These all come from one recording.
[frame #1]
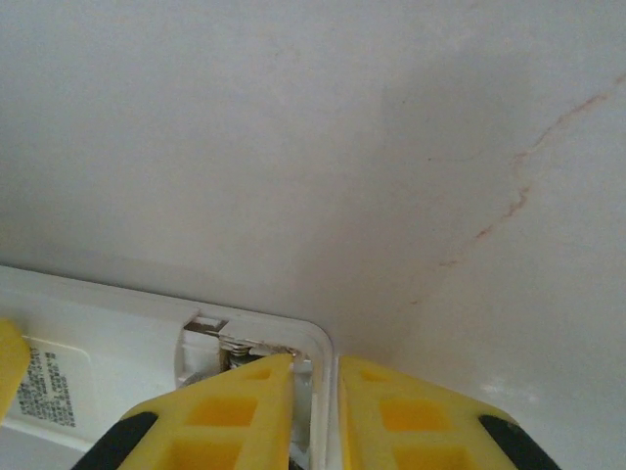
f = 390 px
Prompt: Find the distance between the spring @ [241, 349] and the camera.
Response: 93 millimeters

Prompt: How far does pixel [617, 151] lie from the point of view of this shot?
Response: 69 millimeters

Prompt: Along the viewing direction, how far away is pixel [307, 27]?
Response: 80 millimeters

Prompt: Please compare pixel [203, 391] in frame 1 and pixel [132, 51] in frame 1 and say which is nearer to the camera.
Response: pixel [203, 391] in frame 1

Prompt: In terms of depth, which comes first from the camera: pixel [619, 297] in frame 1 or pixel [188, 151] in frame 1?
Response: pixel [619, 297] in frame 1

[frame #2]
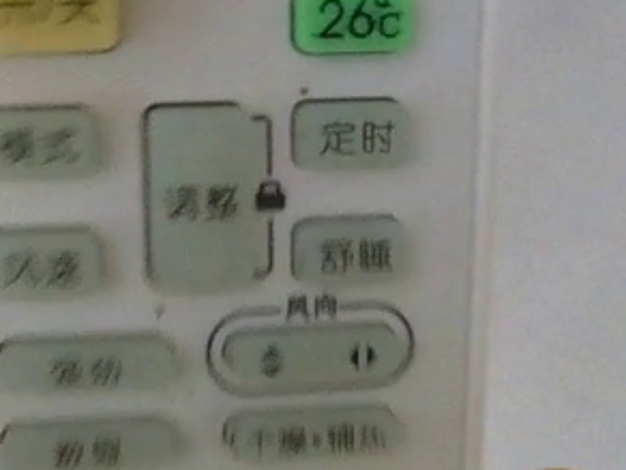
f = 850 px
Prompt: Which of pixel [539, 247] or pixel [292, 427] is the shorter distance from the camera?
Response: pixel [292, 427]

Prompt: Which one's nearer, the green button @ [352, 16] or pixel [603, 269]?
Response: the green button @ [352, 16]

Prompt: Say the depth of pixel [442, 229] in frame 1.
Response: 82 millimeters

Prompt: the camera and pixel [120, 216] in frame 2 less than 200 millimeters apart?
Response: yep

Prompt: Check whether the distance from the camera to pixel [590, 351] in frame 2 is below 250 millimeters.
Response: yep

